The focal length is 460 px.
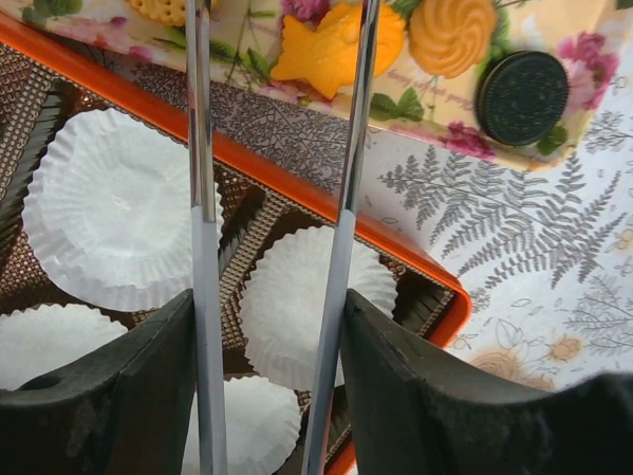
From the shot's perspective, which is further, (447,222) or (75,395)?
(447,222)

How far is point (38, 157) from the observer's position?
18.9 cm

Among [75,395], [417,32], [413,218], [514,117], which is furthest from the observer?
[413,218]

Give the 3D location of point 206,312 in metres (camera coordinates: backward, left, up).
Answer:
(-0.125, 0.031, -0.021)

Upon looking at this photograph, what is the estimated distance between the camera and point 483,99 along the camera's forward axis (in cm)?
23.9

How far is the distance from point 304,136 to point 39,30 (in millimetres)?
129

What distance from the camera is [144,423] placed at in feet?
0.261

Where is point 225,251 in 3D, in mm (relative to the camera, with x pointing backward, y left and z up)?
(-220, 45, -7)

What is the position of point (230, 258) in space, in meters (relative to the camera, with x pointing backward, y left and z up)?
(-0.210, 0.040, -0.010)

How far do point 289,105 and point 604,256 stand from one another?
0.223 m

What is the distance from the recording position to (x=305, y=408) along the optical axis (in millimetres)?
279

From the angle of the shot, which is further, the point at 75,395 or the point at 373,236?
the point at 373,236

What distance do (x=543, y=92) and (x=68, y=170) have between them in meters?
0.238

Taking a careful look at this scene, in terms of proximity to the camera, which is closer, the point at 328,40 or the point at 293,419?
the point at 328,40

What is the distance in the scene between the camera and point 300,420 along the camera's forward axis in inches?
10.90

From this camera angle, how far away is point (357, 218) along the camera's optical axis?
213 mm

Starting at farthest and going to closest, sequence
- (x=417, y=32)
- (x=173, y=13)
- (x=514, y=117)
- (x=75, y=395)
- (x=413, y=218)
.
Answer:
(x=413, y=218)
(x=514, y=117)
(x=417, y=32)
(x=173, y=13)
(x=75, y=395)

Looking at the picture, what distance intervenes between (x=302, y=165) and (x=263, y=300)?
76 millimetres

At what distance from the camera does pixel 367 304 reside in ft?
0.412

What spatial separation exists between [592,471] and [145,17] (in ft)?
0.735

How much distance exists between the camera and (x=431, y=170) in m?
0.260

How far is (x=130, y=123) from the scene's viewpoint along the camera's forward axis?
0.207 m

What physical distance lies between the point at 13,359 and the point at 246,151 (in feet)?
0.565
